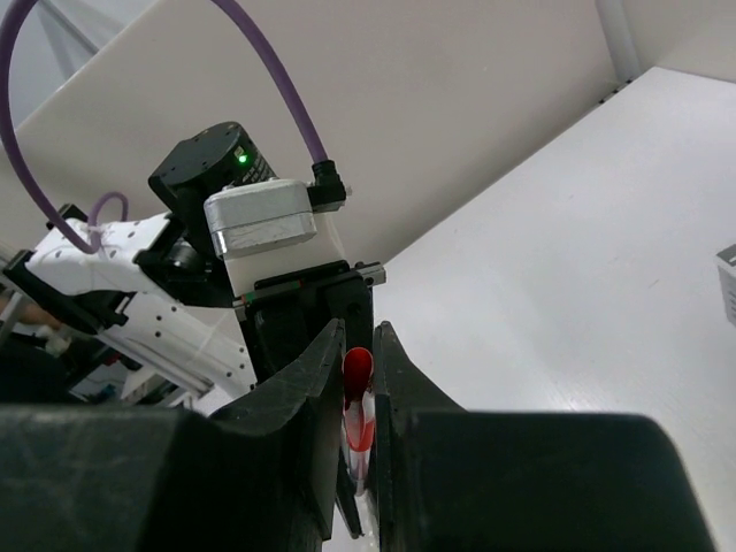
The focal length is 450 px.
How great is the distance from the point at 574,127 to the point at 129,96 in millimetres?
740

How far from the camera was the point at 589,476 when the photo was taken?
0.031 metres

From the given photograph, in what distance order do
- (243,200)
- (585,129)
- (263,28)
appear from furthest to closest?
(585,129) > (263,28) > (243,200)

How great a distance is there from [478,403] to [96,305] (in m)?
0.463

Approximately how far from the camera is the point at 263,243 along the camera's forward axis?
0.624ft

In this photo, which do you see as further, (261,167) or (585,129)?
(585,129)

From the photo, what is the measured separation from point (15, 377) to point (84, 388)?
0.420m

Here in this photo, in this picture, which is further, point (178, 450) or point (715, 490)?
point (715, 490)

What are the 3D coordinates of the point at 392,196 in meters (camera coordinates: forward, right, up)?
(0.859, 0.028, 0.146)

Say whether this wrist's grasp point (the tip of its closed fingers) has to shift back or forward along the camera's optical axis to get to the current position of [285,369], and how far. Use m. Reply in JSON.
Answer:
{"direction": "back", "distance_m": 0.049}

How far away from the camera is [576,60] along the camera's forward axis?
821 mm

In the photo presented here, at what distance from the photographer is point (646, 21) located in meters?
0.749

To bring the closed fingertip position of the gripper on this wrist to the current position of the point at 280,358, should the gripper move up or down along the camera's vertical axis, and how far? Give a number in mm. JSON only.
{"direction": "down", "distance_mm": 23}

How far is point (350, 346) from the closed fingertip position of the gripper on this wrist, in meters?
0.084

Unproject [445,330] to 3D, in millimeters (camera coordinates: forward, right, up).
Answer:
(683, 102, -87)

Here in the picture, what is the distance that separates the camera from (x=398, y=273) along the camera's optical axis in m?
0.837

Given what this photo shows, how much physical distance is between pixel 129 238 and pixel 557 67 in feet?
2.552

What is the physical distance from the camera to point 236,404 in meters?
0.080

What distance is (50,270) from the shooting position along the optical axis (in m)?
0.428

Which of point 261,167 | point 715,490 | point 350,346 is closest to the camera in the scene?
point 350,346

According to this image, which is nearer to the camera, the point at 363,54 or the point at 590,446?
the point at 590,446

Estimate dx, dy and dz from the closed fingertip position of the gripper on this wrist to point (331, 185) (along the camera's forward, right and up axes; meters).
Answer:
(0.055, -0.015, 0.058)

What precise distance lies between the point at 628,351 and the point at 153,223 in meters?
0.507

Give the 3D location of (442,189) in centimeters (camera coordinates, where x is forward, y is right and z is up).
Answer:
(87.9, 12.4, 16.3)

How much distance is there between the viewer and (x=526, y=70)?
0.806 meters

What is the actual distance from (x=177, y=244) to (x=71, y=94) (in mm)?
459

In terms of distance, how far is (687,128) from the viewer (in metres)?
0.669
